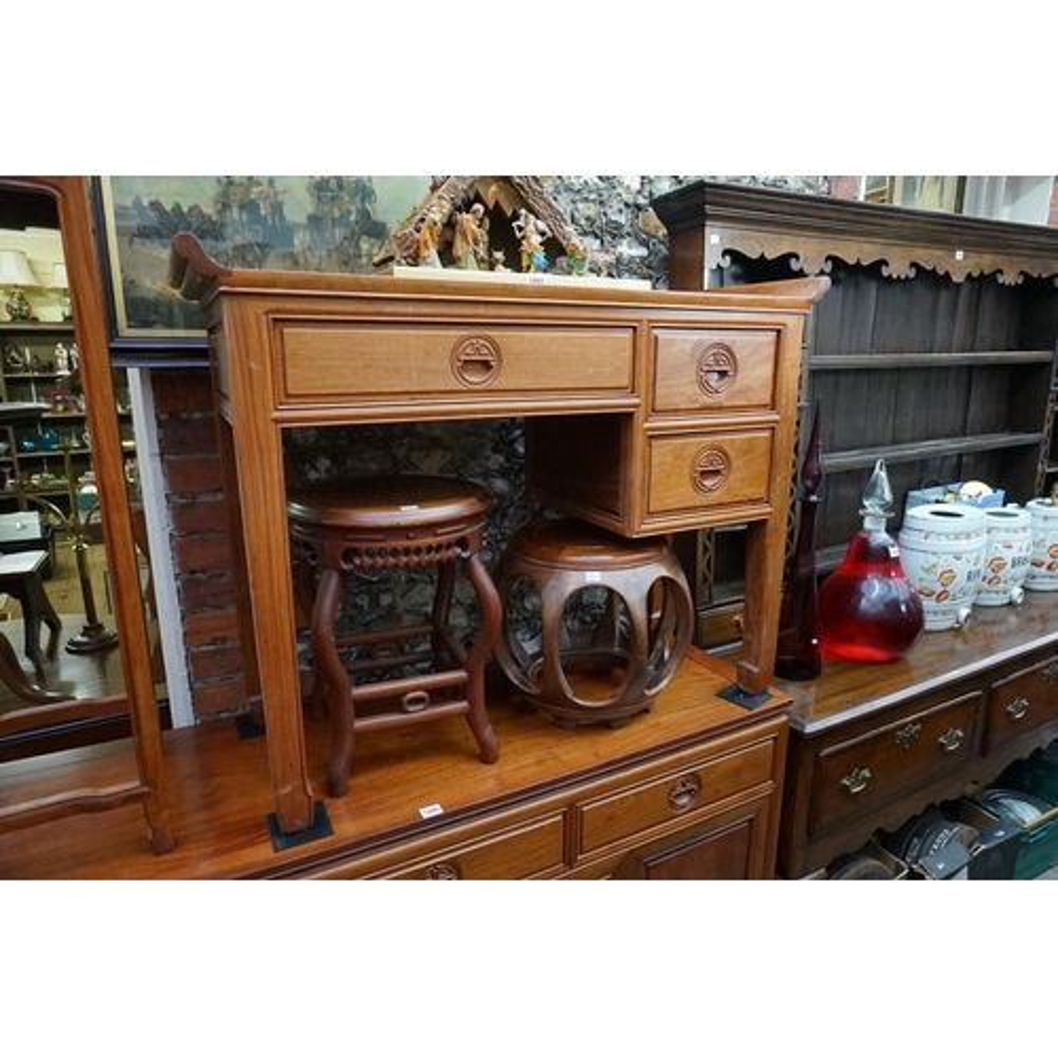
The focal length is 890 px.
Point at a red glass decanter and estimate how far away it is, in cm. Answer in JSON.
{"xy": [870, 589], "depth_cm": 196.1}
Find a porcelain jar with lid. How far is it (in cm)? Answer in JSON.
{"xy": [944, 559], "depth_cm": 210.6}
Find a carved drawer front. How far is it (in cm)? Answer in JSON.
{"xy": [453, 362], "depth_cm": 130.2}
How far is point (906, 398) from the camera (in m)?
2.420
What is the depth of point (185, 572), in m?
1.673
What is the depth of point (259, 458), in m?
1.219
